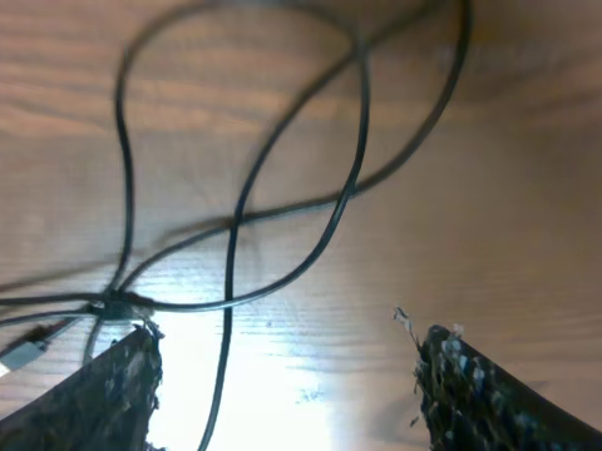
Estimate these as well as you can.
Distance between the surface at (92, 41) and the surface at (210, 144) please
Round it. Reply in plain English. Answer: Around 9cm.
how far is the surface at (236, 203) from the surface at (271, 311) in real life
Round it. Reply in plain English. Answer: That's roughly 8cm.
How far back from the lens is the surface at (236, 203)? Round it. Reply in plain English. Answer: 26cm.
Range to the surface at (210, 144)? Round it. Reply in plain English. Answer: It's about 26cm away.
